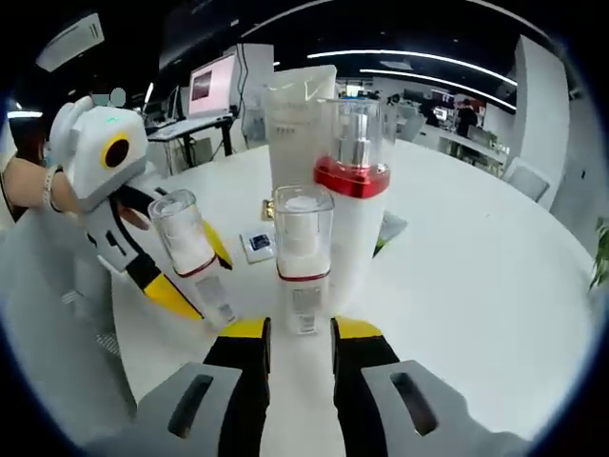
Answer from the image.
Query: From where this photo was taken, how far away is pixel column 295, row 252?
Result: 10 cm
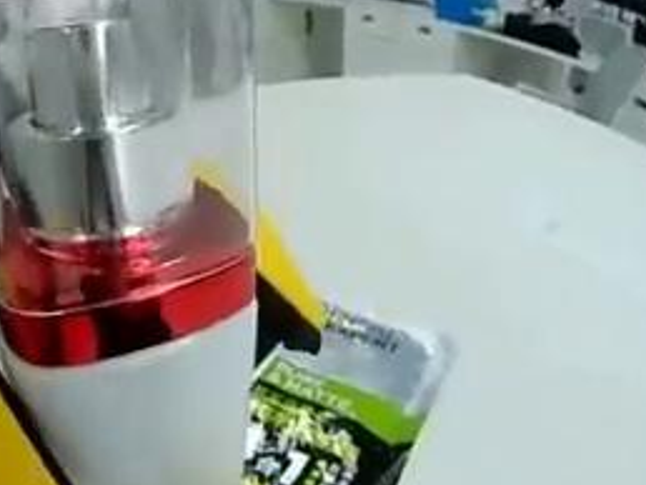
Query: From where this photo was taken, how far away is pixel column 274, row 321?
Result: 11 cm
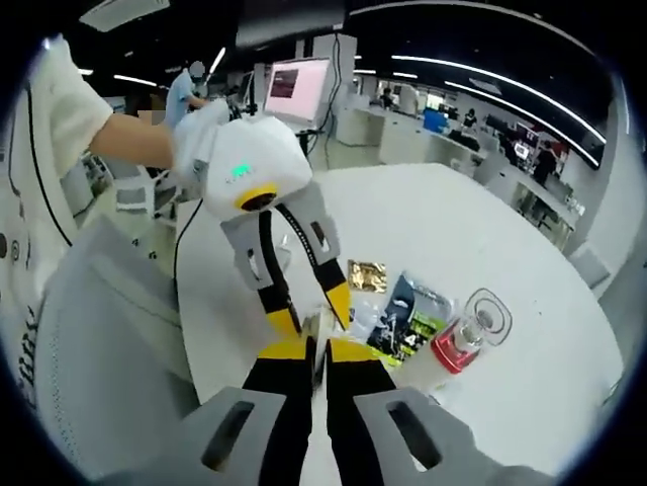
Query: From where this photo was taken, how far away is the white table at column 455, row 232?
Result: 47 cm
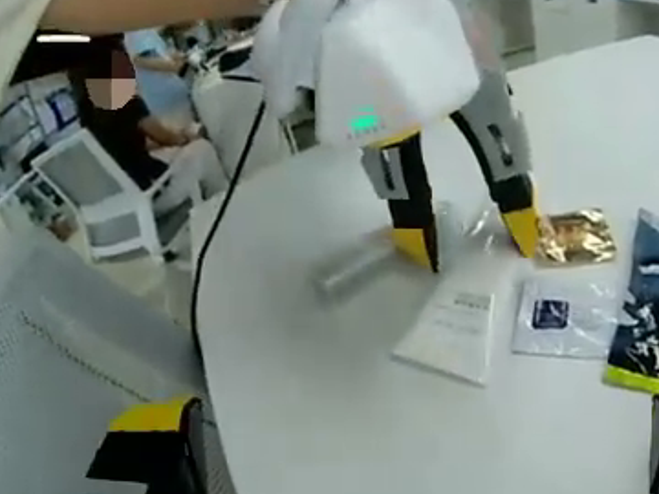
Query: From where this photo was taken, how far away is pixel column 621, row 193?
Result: 27 cm
